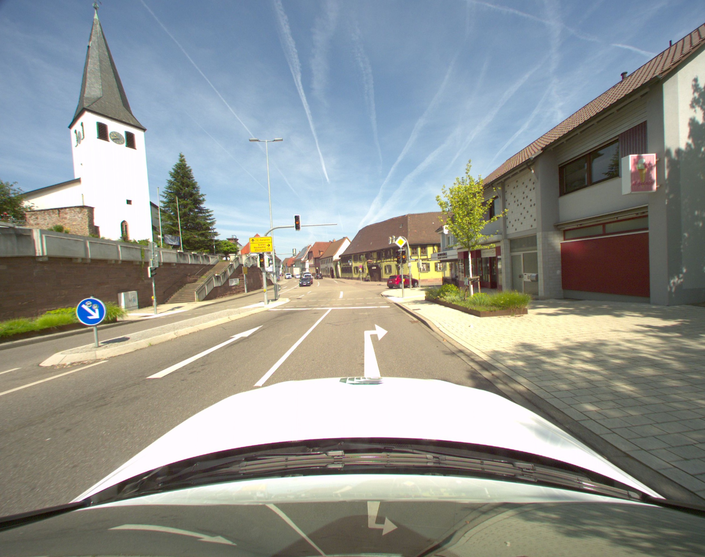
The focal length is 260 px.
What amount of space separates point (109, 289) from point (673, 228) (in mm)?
27154

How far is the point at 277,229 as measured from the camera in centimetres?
1806

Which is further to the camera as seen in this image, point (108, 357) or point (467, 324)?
point (467, 324)

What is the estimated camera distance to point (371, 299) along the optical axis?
1926 centimetres

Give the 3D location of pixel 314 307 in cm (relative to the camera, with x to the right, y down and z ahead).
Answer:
(-243, 170, 1483)

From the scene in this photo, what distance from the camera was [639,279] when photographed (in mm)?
7801

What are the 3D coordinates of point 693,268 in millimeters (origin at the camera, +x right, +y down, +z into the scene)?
(9858, -231, 7741)

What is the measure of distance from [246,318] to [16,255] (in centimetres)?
1058

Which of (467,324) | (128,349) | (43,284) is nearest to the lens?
(128,349)

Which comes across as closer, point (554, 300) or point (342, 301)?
point (554, 300)

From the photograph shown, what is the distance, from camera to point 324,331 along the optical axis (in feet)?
24.8

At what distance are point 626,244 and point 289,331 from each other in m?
10.6

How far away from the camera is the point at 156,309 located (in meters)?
19.3

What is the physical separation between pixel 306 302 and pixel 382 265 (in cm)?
3294

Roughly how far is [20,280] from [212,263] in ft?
71.1

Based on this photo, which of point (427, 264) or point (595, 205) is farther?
point (427, 264)

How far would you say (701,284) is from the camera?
7.78 m

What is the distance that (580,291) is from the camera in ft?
33.5

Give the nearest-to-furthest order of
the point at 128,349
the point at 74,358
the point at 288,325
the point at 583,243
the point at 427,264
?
the point at 74,358 → the point at 128,349 → the point at 288,325 → the point at 583,243 → the point at 427,264

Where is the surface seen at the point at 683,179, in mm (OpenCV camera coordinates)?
(9488, -2788, 7671)

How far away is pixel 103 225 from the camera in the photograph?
32954 millimetres

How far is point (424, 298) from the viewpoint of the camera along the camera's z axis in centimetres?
1522

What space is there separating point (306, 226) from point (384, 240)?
3486 cm
